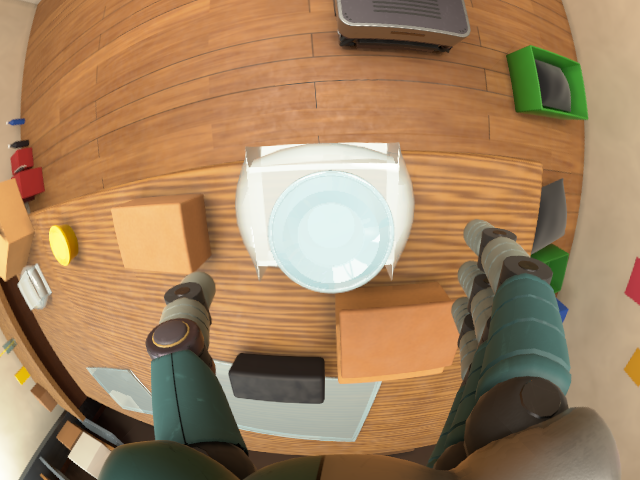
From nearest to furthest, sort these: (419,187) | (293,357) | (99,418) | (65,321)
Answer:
(419,187)
(293,357)
(65,321)
(99,418)

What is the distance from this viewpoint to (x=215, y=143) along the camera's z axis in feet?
3.63

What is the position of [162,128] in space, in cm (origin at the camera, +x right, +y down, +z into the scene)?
(-83.7, -59.2, 107.6)

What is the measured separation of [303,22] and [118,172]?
52.33 inches

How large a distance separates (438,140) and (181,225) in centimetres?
114.2

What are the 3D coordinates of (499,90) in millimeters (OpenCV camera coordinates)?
(941, -783, 929)

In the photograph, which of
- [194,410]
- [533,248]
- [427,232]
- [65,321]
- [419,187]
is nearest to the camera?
[194,410]

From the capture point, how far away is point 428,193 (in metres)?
0.43

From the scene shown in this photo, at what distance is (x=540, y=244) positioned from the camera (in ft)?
3.44

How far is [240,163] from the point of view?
428 mm

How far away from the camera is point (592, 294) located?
961mm

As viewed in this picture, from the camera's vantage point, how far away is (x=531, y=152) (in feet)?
3.36

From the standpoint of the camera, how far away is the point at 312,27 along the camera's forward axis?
0.89m

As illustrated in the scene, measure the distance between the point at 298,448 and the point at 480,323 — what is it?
3.445 feet

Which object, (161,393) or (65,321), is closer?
(161,393)

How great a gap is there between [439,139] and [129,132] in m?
1.68

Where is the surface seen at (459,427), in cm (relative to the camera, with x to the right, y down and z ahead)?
(5.3, 7.1, 6.7)

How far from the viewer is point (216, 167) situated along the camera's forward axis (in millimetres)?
431

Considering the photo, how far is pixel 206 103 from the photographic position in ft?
3.40

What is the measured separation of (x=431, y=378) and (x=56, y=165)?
8.558ft

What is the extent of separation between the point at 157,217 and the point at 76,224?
42.9 cm

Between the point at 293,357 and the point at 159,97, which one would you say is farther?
the point at 159,97

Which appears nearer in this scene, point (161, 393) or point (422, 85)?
point (161, 393)
